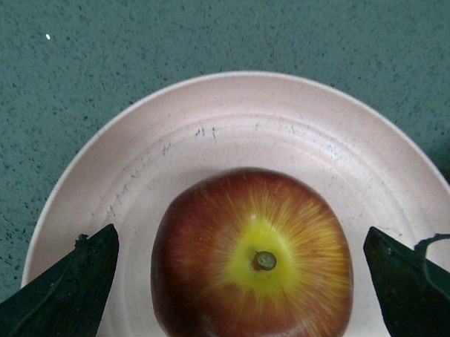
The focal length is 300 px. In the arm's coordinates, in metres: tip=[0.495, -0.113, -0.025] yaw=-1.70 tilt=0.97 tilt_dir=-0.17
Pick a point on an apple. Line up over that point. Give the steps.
Apple: pixel (252, 271)
Spot straight below the gripper: (241, 236)
Gap right in the image ≈ 0.003 m
Gap up in the image ≈ -0.013 m
Image right, in the arm's axes = (cos(yaw), sin(yaw)) = (cos(-1.70), sin(-1.70)) = (-0.129, -0.992)
Image up, in the arm's axes = (-sin(yaw), cos(yaw)) = (0.992, -0.129)
Move = gap right * image right + gap up * image up = 0.003 * (-0.129, -0.992) + (-0.013) * (0.992, -0.129) = (-0.013, -0.001) m
Target = tip + move = (0.495, -0.113) + (-0.013, -0.001) = (0.482, -0.114) m
Length of the move = sqrt((-0.013)^2 + (-0.001)^2) = 0.013 m
Lined up already (within 0.02 m)? 0.013 < 0.02, so yes
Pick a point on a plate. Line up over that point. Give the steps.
Plate: pixel (206, 125)
Spot straight below the gripper: (241, 236)
Gap right in the image ≈ -0.010 m
Gap up in the image ≈ 0.080 m
Image right, in the arm's axes = (cos(yaw), sin(yaw)) = (cos(-1.70), sin(-1.70)) = (-0.129, -0.992)
Image up, in the arm's axes = (-sin(yaw), cos(yaw)) = (0.992, -0.129)
Move = gap right * image right + gap up * image up = -0.010 * (-0.129, -0.992) + 0.080 * (0.992, -0.129) = (0.081, 0.000) m
Target = tip + move = (0.495, -0.113) + (0.081, 0.000) = (0.576, -0.113) m
Length of the move = sqrt(0.081^2 + 0.000^2) = 0.081 m
Lined up already (within 0.02 m)? 0.081 >= 0.02, so no
